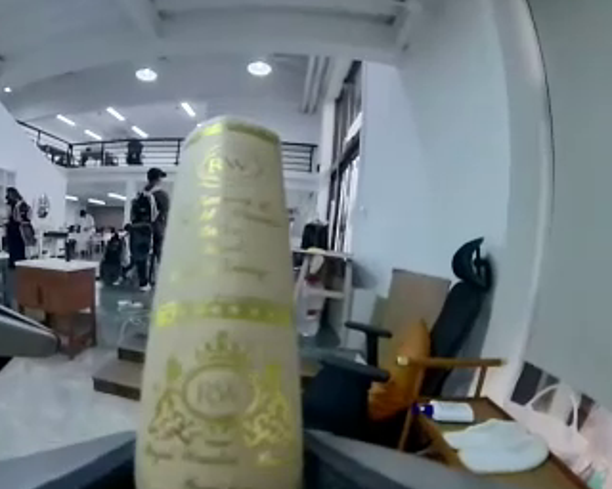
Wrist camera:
Of the spot at pixel x=58, y=381 and the spot at pixel x=471, y=446, the one in front from the camera's view is the spot at pixel x=471, y=446.
The distance from the camera to the spot at pixel x=479, y=228 comes out to 1.26m.
Comparing the spot at pixel x=67, y=384 with the spot at pixel x=238, y=323, the object at greater depth is the spot at pixel x=67, y=384.
The z-distance from the camera to the spot at pixel x=232, y=25 is 2.09m.
The actual distance between the spot at pixel x=67, y=384 and the spot at pixel x=58, y=381 is close to 0.10m.
